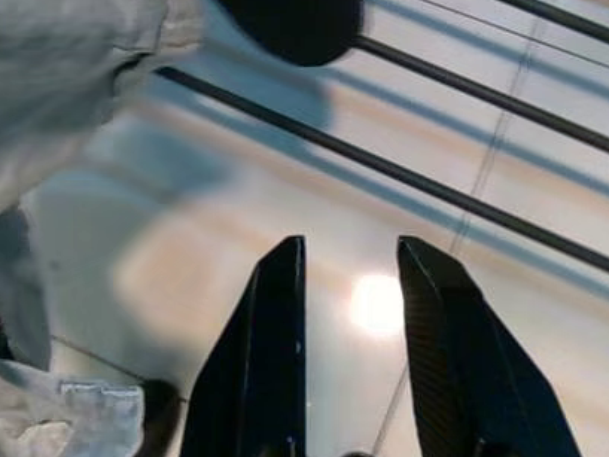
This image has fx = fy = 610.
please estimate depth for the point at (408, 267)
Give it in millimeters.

The depth is 105 mm.

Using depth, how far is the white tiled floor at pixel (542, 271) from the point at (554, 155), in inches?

It comes to 5.3 in.

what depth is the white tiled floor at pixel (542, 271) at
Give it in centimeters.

Approximately 66.3 cm.

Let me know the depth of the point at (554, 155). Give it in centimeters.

68.6 cm.

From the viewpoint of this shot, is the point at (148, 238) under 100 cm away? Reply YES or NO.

YES

